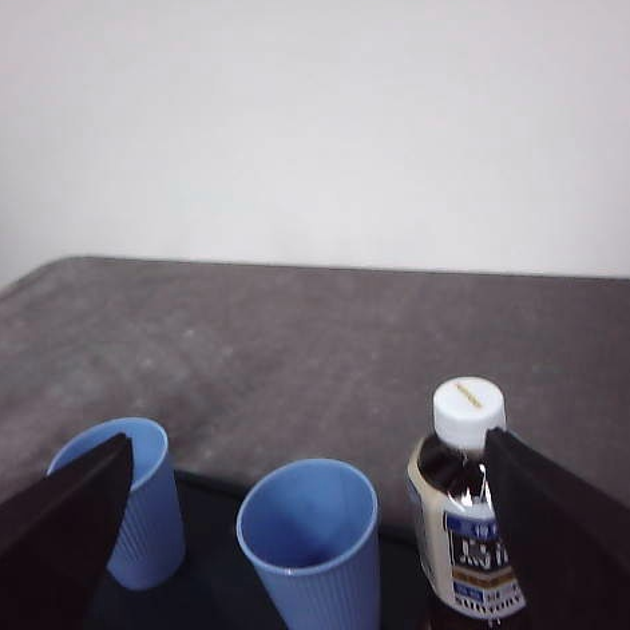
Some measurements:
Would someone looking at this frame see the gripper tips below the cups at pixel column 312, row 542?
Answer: no
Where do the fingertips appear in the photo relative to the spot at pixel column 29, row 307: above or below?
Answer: below
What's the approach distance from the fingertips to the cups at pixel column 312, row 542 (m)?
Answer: 0.216
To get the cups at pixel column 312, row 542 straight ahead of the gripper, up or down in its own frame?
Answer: down
